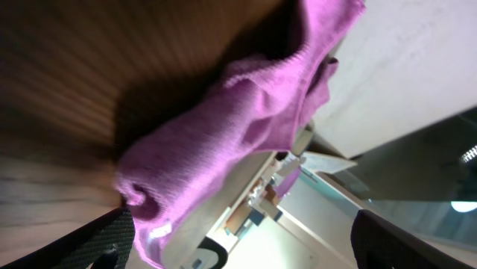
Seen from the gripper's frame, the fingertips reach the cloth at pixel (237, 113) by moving 1 mm left, 28 mm up and 45 mm forward.
